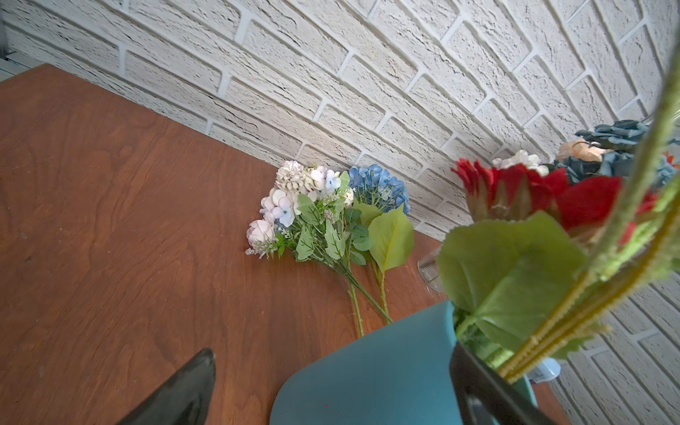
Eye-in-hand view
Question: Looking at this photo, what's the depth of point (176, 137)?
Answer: Maybe 16.1 inches.

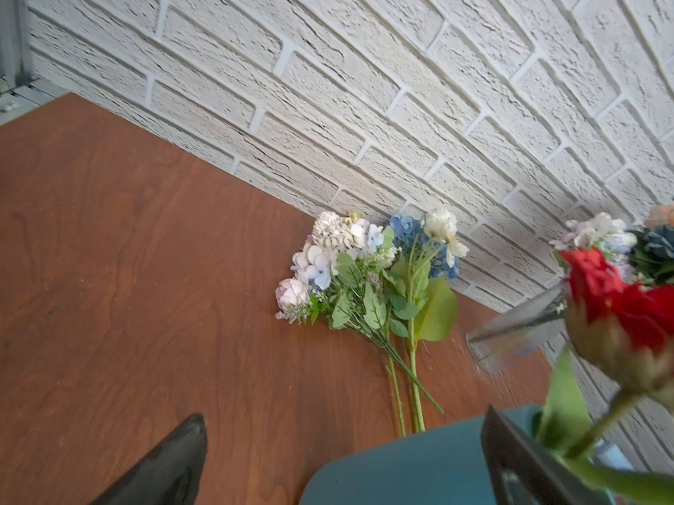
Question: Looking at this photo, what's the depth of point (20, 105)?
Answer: Maybe 14.9 inches.

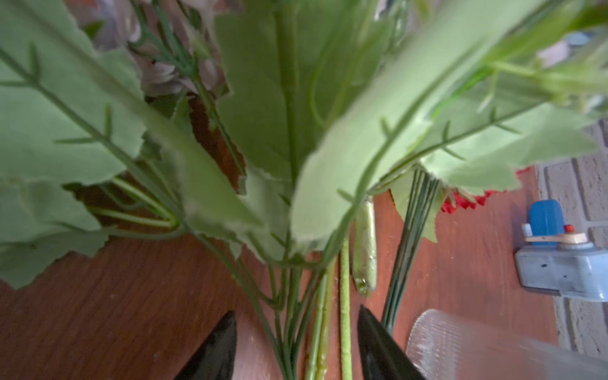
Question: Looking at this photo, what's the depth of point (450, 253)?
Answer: Maybe 9.6 inches.

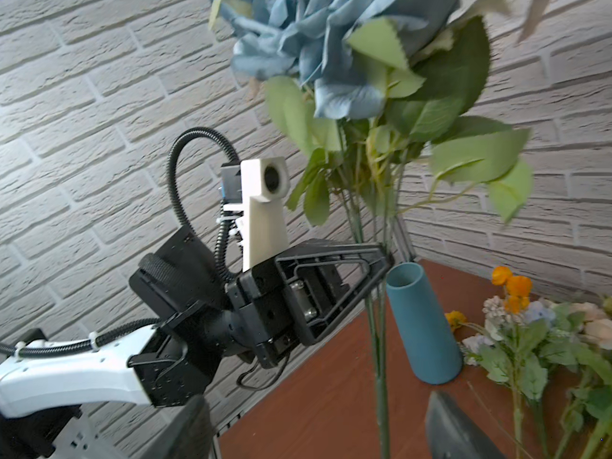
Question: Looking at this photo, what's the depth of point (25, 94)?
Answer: Maybe 24.2 inches.

